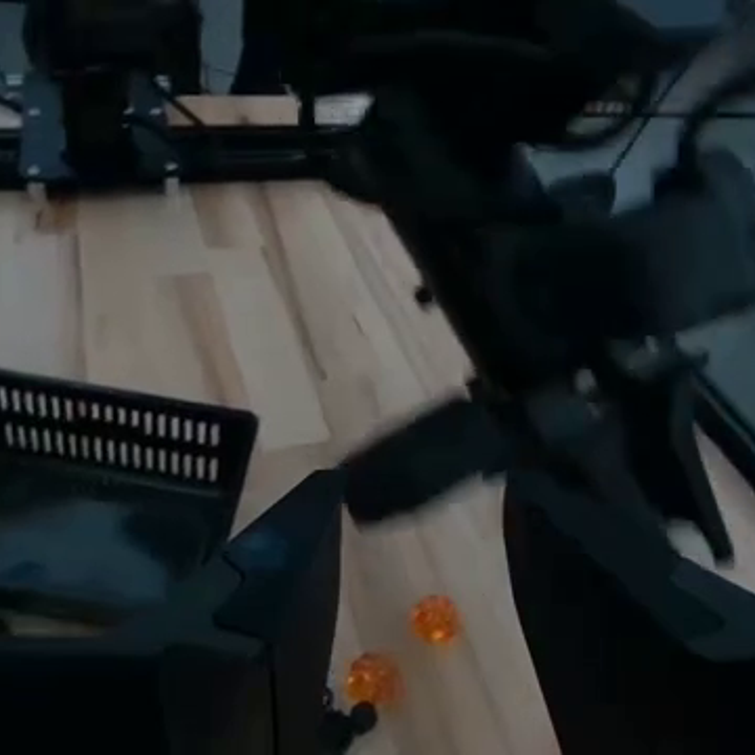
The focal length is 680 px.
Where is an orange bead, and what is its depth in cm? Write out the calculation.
Position in the image: (374, 684)
Edges: (347, 678), (399, 678)
Size in the image = 399 − 347 = 52 px
Actual size ≈ 2.4 cm
Depth = focal length × actual size / size in the image = 680 × 2.4 / 52 = 31.4 cm
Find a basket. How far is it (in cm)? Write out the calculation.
Position in the image: (47, 500)
Edges: (17, 608), (55, 380)
Size in the image = √((55 − 17)² + (608 − 380)²) = 231 px
Actual size ≈ 11.1 cm
Depth = focal length × actual size / size in the image = 680 × 11.1 / 231 = 32.7 cm
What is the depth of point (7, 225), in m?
0.517
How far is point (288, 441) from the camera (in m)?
0.403
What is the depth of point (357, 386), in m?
0.444
